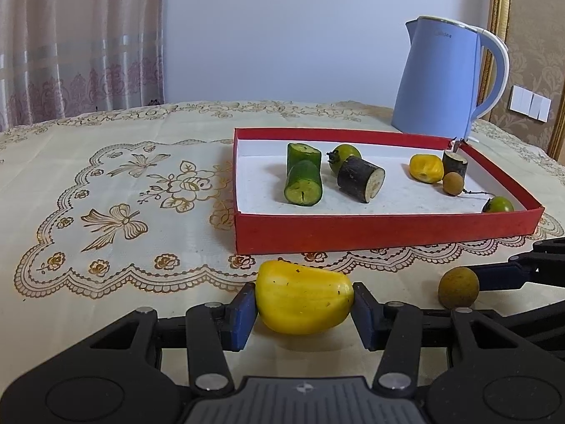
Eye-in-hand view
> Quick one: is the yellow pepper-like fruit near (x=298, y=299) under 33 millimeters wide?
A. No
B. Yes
A
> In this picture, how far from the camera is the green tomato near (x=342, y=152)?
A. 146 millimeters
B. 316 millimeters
B
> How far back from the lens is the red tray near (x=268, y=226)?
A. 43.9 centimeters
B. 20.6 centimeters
B
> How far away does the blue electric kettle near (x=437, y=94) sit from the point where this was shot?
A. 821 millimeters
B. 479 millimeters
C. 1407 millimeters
B
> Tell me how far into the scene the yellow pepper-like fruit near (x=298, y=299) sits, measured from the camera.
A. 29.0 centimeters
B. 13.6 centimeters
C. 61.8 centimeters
B
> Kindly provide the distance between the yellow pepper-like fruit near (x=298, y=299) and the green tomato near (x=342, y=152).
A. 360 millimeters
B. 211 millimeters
B
